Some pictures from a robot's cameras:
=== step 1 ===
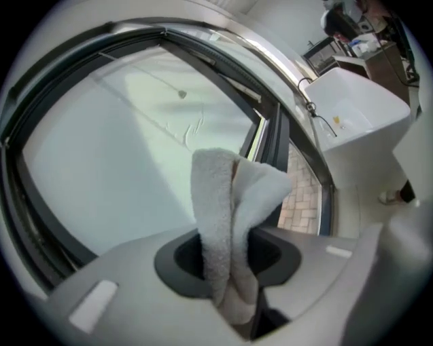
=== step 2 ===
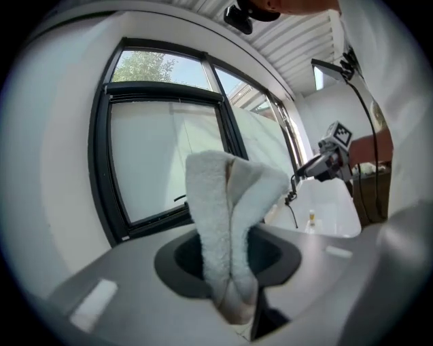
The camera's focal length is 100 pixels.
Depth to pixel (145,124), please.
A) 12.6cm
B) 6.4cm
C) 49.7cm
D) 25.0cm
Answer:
C
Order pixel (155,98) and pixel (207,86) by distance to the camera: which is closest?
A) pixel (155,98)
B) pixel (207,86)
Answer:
A
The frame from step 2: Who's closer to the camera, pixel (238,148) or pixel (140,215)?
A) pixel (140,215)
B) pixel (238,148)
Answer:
A
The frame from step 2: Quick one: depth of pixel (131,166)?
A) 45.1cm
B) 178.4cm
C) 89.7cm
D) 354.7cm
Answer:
A
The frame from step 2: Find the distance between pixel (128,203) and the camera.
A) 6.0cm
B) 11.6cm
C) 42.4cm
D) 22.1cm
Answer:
C
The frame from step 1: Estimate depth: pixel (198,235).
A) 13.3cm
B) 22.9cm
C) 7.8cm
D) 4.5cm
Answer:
C
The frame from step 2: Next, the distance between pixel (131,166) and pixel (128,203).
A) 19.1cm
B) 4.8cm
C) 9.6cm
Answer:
A
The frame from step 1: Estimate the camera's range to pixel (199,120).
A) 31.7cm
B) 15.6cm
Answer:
A
